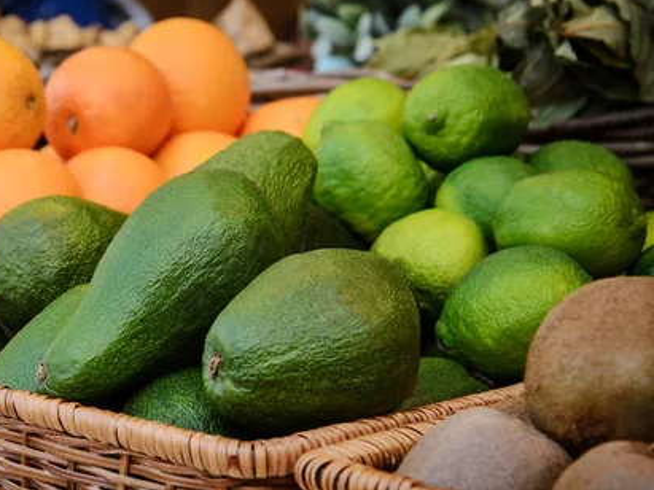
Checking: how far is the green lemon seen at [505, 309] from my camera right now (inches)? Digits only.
31.0

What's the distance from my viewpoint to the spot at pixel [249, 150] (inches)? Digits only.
33.2

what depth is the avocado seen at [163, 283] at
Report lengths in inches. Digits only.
29.1

